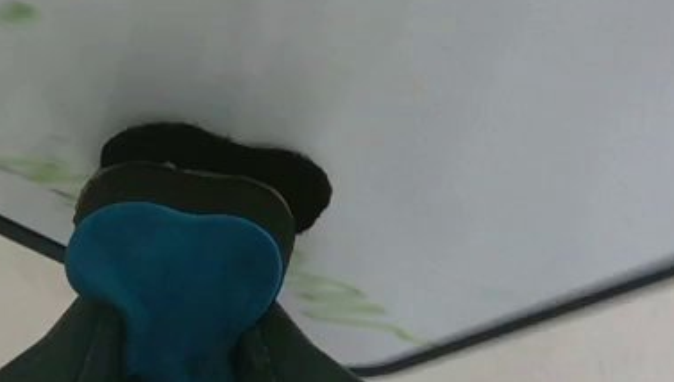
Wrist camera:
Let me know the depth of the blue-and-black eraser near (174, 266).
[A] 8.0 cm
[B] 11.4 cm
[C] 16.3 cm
B
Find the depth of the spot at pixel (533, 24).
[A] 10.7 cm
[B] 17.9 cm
B
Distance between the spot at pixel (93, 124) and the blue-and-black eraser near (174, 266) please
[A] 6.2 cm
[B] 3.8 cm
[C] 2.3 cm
A
